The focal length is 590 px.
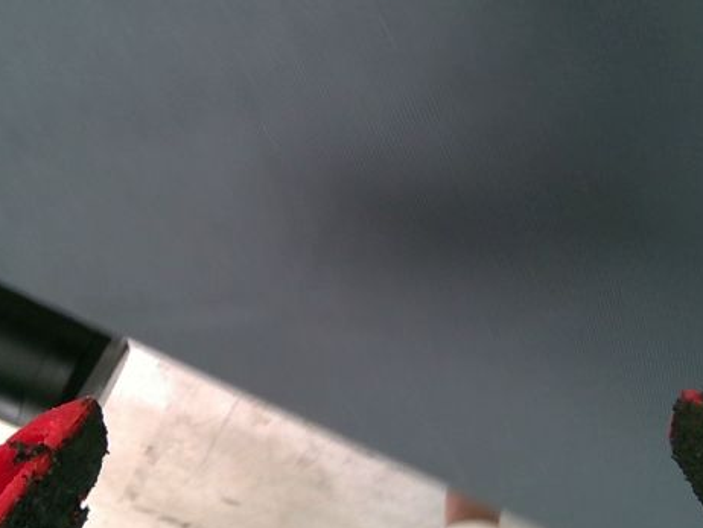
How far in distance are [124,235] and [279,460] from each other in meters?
1.644

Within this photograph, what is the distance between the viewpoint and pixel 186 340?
23.9 cm

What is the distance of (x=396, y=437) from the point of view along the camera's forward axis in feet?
0.864

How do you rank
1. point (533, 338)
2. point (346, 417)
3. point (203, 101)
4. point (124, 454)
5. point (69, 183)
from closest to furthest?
point (203, 101) < point (69, 183) < point (533, 338) < point (346, 417) < point (124, 454)

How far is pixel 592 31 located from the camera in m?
0.143

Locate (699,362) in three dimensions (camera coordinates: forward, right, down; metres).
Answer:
(0.212, 0.125, 0.036)

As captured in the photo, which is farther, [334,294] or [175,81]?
[334,294]

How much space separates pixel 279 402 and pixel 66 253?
10.8cm

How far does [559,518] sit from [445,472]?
64 millimetres

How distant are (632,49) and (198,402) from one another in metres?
1.607

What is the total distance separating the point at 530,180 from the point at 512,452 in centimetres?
14.1

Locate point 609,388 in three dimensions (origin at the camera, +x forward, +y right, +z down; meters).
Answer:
(0.226, 0.099, 0.048)

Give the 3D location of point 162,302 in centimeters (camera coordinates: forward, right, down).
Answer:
(22.5, -7.3, 1.5)

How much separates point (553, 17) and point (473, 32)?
0.019 m

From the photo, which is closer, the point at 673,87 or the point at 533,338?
the point at 673,87

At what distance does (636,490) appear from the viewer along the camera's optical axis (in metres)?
0.264

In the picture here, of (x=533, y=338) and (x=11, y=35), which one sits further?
(x=533, y=338)

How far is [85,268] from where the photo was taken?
0.718ft

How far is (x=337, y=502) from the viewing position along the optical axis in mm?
1839

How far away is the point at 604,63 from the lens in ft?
0.482

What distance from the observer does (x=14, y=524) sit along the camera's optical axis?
6.9cm

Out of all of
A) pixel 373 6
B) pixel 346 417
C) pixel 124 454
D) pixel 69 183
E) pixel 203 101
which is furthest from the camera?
pixel 124 454

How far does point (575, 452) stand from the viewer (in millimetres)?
253
